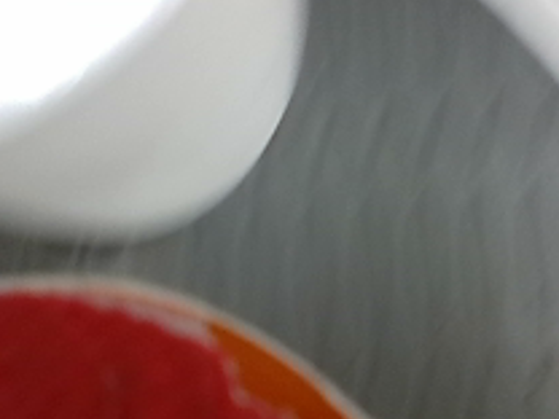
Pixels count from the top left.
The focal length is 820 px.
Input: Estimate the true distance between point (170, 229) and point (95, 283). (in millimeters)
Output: 16 mm
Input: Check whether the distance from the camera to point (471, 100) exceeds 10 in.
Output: no
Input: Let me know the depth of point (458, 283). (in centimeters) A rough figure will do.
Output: 14 cm
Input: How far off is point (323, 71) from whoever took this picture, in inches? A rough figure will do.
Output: 6 in
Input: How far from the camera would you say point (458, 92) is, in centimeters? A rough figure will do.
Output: 15 cm
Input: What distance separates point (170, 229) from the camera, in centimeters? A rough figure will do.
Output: 15 cm
